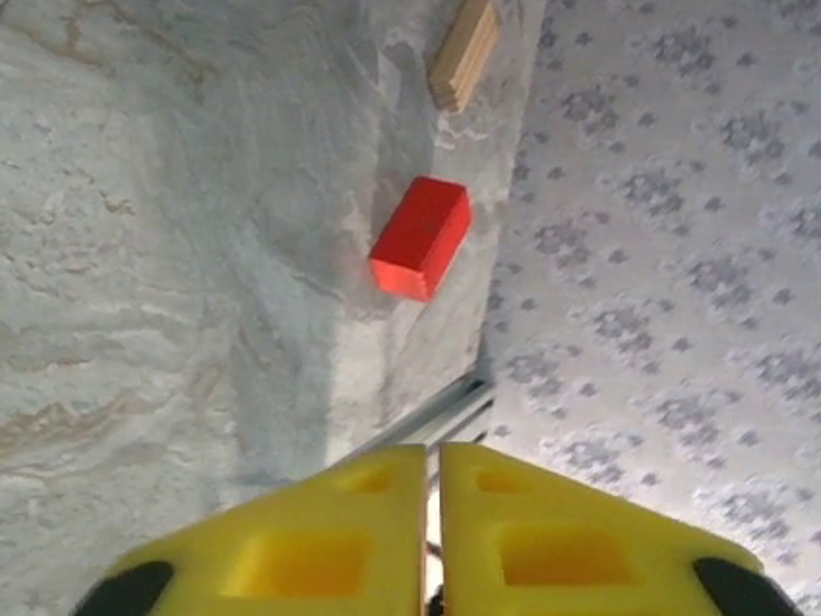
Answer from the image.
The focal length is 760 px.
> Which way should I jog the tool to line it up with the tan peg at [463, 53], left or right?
right
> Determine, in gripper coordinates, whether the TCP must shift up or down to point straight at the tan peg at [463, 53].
down
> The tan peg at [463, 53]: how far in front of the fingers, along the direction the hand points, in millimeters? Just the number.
330
